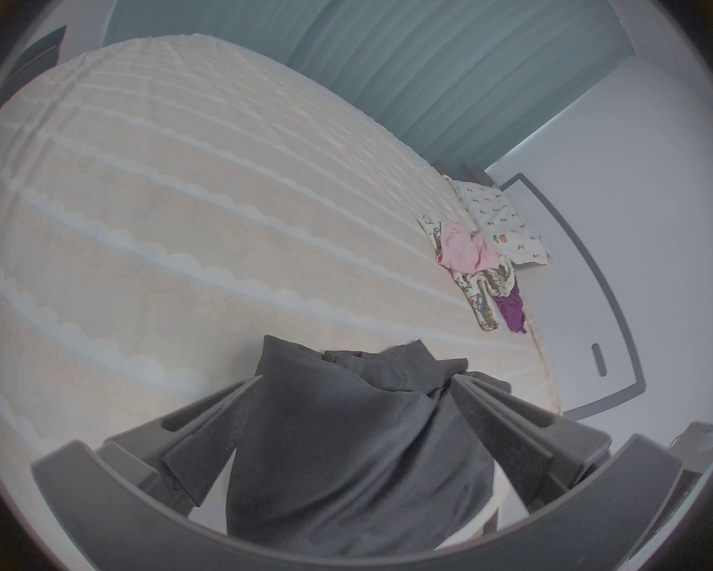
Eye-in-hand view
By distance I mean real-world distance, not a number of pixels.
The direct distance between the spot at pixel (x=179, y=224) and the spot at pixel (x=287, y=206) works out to 11.5 cm.
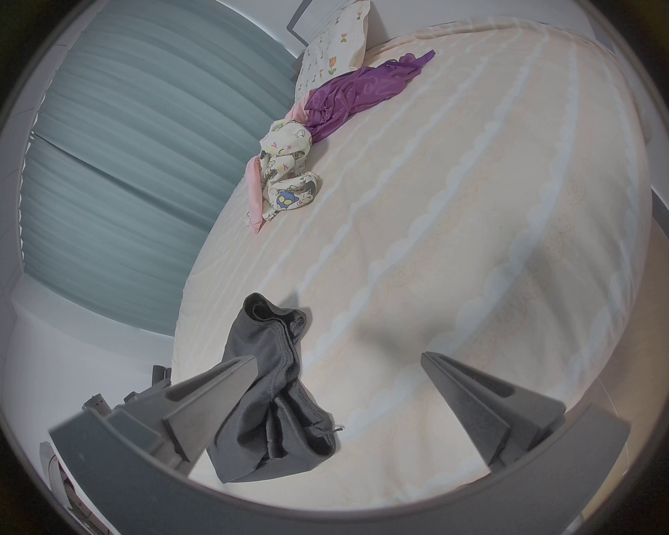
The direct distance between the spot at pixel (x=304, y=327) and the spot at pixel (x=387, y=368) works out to 10.4 cm.
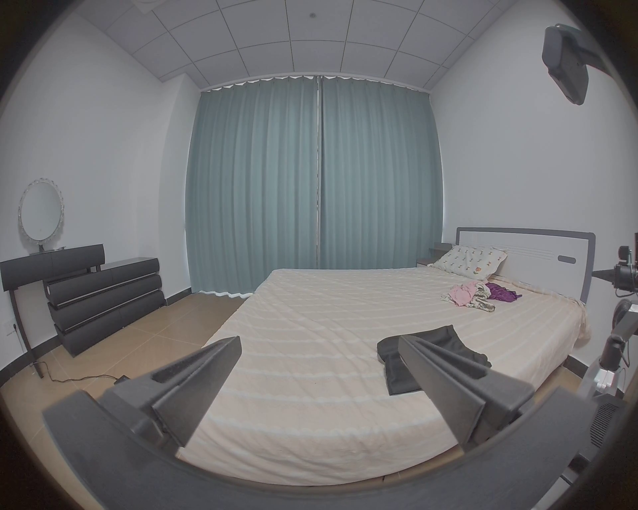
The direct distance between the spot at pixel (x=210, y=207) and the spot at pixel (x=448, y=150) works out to 305.3 cm.
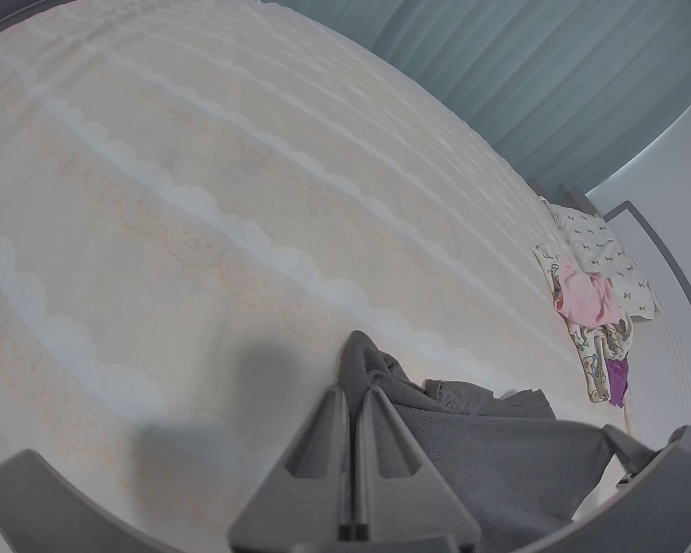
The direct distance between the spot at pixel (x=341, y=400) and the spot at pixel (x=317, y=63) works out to 42.8 cm.
